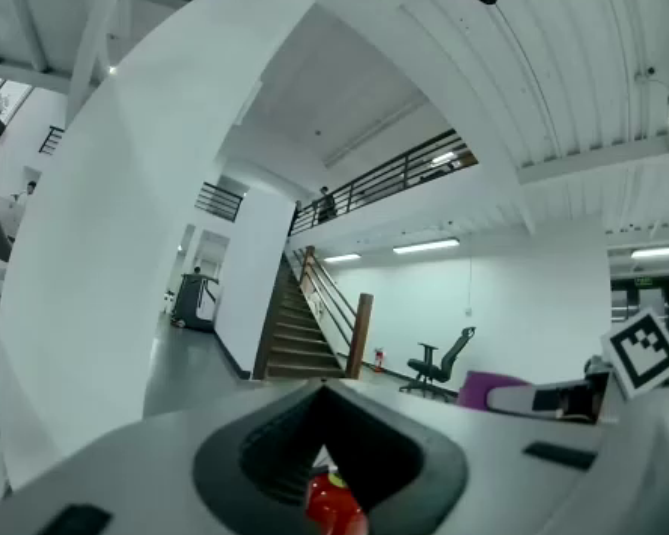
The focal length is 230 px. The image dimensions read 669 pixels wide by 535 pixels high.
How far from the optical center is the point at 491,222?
9.706 ft

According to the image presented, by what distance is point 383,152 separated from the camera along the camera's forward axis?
470.1cm

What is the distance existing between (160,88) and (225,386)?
2167 millimetres

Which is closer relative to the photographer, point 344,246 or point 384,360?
point 384,360

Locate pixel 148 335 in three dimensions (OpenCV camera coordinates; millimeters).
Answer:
(-382, 141, 375)

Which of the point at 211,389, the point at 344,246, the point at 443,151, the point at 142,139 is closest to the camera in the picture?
the point at 142,139

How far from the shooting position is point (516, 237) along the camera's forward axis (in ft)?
9.103

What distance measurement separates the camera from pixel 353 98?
13.069 feet

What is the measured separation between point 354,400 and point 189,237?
5.805 m

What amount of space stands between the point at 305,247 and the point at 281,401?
16.496 feet

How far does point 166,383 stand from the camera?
4.743 feet

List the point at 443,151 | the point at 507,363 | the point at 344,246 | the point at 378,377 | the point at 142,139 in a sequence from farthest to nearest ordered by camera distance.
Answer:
the point at 344,246, the point at 378,377, the point at 443,151, the point at 507,363, the point at 142,139

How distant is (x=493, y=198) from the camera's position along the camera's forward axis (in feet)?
7.266

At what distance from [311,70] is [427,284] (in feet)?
14.737

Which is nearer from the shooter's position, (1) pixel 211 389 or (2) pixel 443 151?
(1) pixel 211 389

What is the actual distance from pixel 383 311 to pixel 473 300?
164.6 centimetres

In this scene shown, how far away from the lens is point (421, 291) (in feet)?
12.199

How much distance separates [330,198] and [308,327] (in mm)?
2878

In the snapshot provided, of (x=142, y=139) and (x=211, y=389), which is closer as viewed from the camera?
(x=142, y=139)

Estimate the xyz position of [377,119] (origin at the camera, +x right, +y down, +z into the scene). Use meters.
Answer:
(0.949, -3.189, 4.368)

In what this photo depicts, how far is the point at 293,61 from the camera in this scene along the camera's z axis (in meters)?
3.320

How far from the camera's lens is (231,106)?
18.10 inches

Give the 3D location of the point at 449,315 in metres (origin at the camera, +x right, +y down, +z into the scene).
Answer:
(1.753, 0.732, 3.223)
